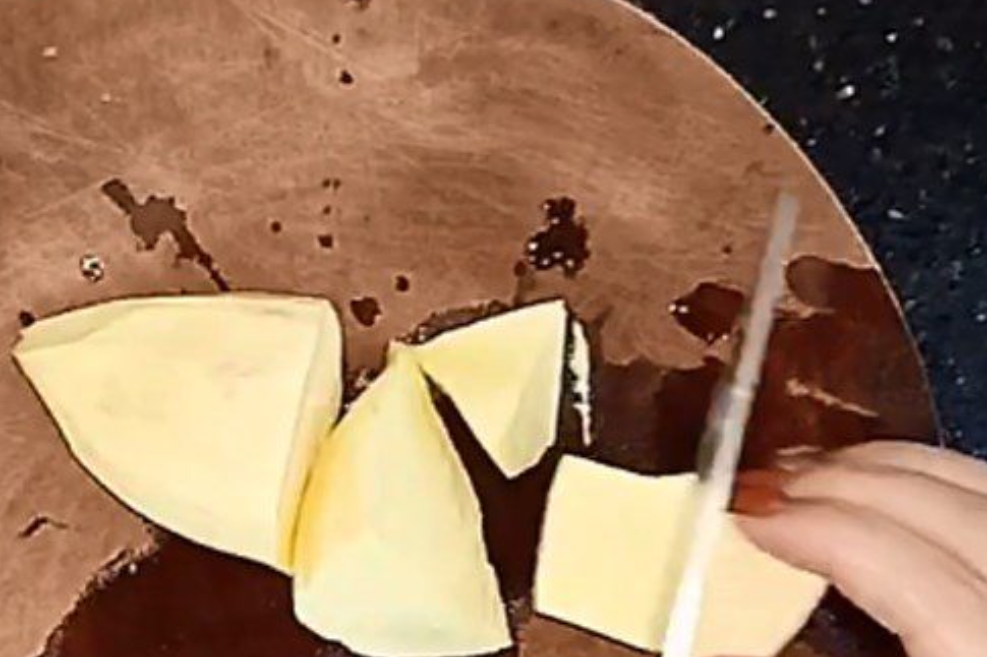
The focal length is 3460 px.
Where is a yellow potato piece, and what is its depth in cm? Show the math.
Location: (196, 407)
Endpoints: (17, 342), (314, 448)
Size in pixels = sqrt((314 - 17)**2 + (448 - 342)**2) = 315 px
Physical size ~ 6.7 cm
Distance from the camera = focal length * physical size / size in pixels = 3460 * 6.7 / 315 = 73.6 cm
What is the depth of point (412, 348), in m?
0.75
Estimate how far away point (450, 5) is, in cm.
75.4
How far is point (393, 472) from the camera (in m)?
0.74
